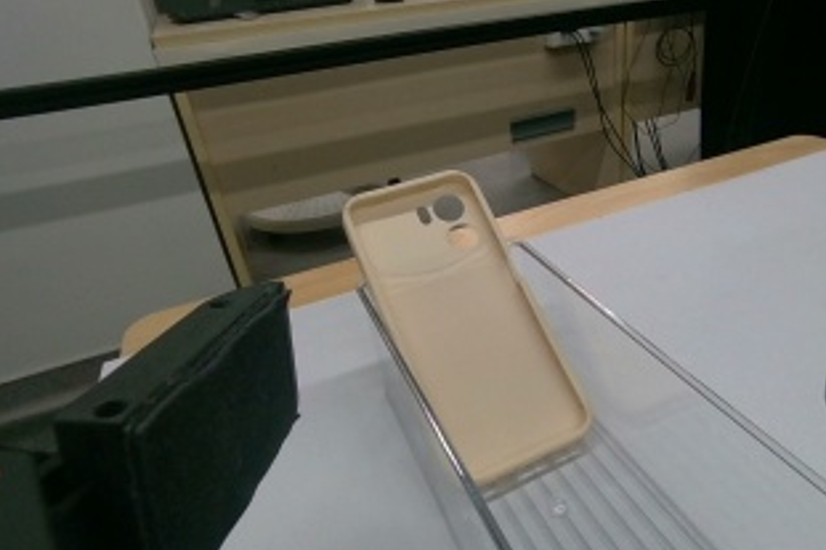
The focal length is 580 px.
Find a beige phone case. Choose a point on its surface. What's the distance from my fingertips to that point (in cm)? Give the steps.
Where the fingertips would meet: at (547, 305), depth: about 11.4 cm
Beige phone case: at (455, 306), depth: about 31.3 cm
Forward = object depth - fingertip depth = 31.3 - 11.4 = 19.9 cm
Right of the fingertips: about -3.3 cm
Down from the fingertips: about 1.4 cm
Total distance = sqrt(forward^2 + right^2 + down^2) = sqrt(19.9^2 + (-3.3)^2 + 1.4^2) = 20.2 cm
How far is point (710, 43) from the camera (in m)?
1.492
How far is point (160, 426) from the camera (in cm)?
6.0
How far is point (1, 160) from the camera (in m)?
1.142
